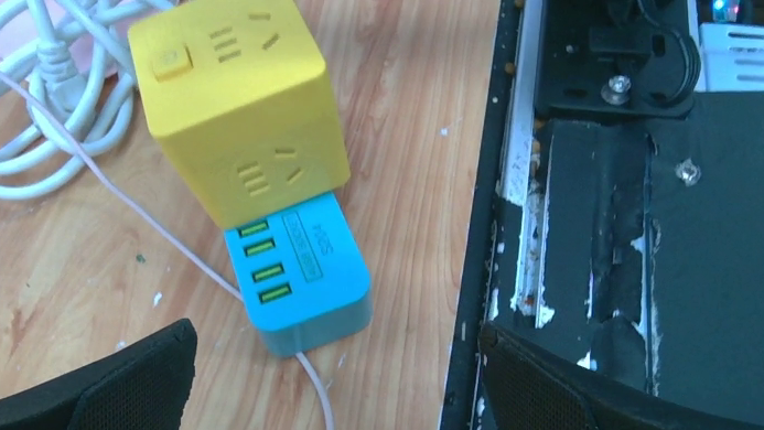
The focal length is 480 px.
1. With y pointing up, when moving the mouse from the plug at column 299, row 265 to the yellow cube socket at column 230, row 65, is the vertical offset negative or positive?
positive
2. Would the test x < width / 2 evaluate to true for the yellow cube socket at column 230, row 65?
yes
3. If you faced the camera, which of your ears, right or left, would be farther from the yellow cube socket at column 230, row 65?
left
